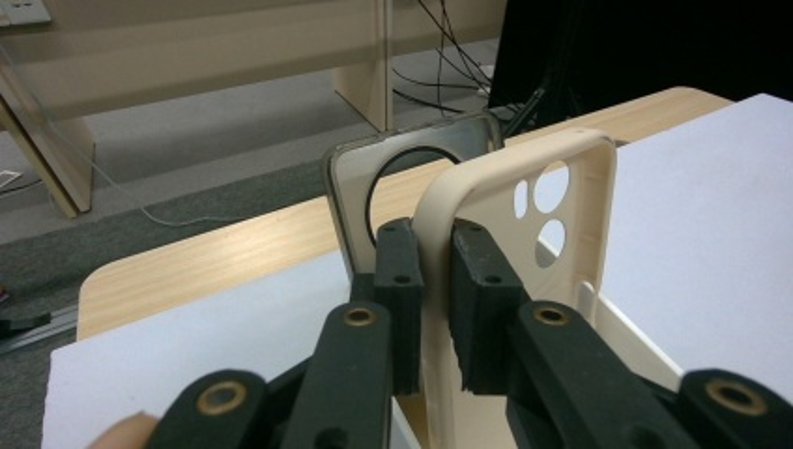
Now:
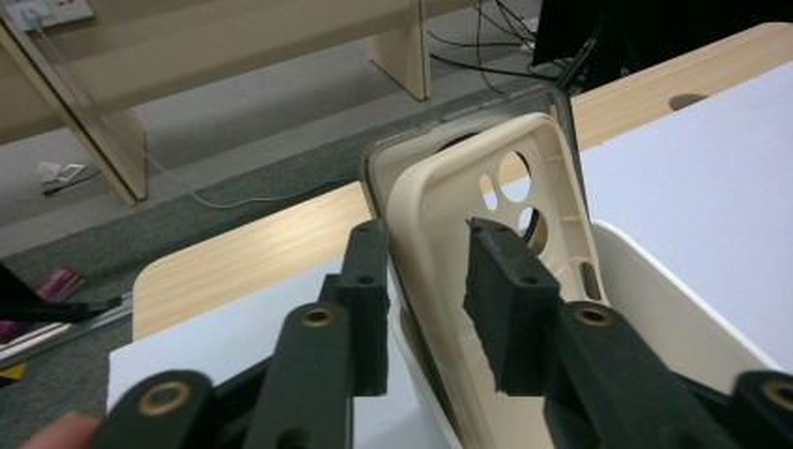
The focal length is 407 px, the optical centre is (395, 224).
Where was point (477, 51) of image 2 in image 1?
[438, 90]
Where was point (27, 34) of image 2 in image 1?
out of view
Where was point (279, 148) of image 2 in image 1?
[238, 169]
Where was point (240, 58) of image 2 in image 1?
[204, 77]
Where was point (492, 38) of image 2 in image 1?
[452, 80]
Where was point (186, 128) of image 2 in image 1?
[140, 142]
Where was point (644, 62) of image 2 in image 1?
[584, 111]
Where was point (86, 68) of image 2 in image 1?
[37, 72]
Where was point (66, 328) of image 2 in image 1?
out of view
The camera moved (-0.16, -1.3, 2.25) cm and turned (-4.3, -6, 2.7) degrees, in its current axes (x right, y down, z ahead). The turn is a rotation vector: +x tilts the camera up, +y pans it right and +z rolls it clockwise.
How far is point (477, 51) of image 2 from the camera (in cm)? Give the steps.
In image 1: (438, 90)
Lens distortion: small
Without the rotation = (438, 90) rotated by (4.3, 6, -2.7) degrees = (476, 50)
Disparity in x = 476 - 477 = -1 px, too small to triangulate
Depth ≈ 202.3 cm
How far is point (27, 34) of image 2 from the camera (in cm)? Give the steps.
In image 1: out of view, so can't triangulate
Depth ≈ 109.0 cm
